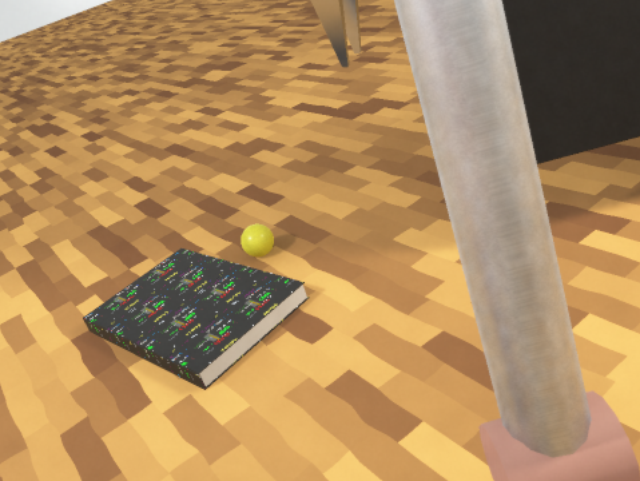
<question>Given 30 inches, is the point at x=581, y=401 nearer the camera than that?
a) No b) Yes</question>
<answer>b) Yes</answer>
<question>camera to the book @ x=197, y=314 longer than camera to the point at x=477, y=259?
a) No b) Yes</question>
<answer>b) Yes</answer>
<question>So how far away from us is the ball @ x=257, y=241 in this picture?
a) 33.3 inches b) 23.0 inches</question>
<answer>a) 33.3 inches</answer>
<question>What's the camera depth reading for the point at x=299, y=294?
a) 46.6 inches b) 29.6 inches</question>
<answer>b) 29.6 inches</answer>
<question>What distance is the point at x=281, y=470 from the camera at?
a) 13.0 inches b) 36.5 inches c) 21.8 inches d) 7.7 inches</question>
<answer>c) 21.8 inches</answer>
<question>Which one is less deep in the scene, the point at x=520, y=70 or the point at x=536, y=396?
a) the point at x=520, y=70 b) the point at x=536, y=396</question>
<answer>b) the point at x=536, y=396</answer>
